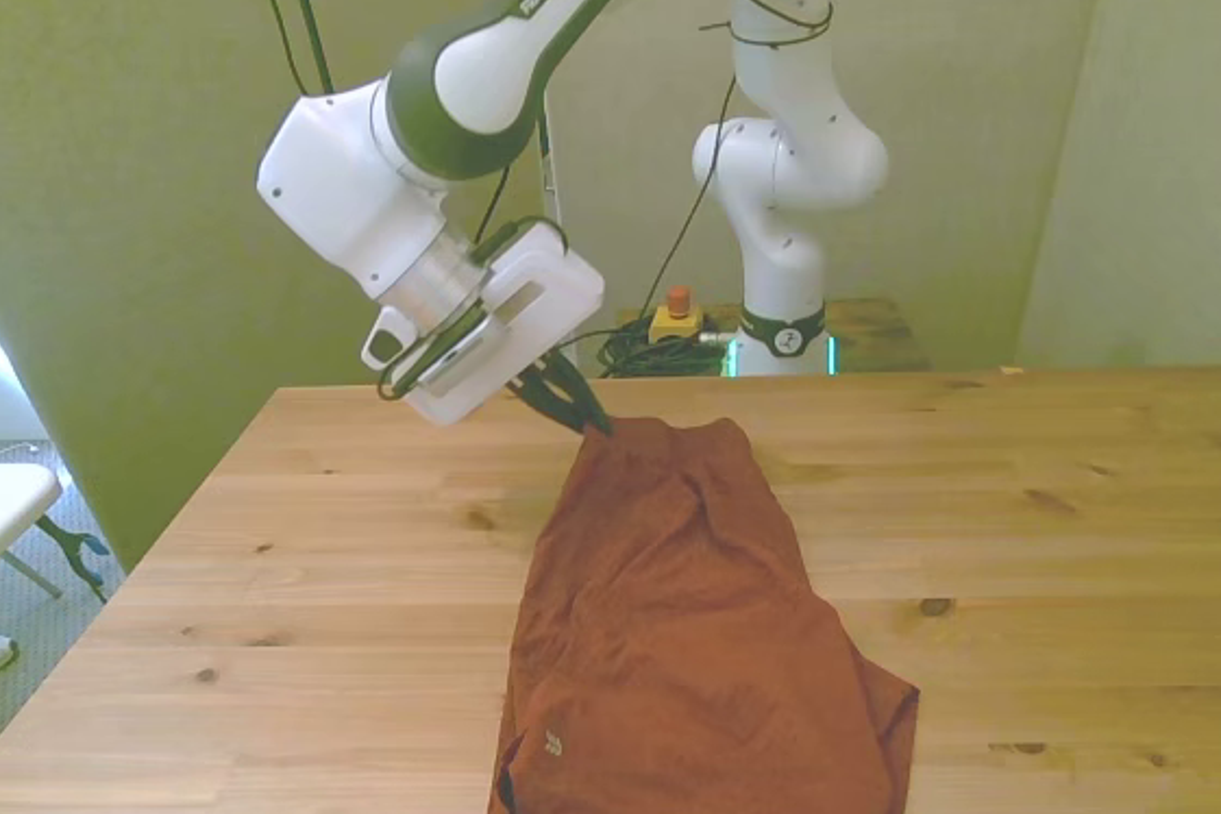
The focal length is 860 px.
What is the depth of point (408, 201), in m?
0.647
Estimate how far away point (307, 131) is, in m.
0.603
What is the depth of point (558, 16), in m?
0.608
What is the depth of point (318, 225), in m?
0.620
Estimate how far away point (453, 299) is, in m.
0.661
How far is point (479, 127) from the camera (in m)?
0.570
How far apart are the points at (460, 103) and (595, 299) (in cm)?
17.9
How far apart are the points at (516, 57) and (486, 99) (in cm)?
4.3
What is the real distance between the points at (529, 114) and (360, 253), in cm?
16.2
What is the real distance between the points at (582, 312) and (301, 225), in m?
0.214
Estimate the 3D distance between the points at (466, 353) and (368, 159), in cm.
16.6
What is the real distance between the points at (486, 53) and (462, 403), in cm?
29.0
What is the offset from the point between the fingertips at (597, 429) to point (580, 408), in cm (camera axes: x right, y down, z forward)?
-1.3, -1.9, -2.8
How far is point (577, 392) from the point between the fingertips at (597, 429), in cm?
4.7
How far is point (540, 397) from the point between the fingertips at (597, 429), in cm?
6.4
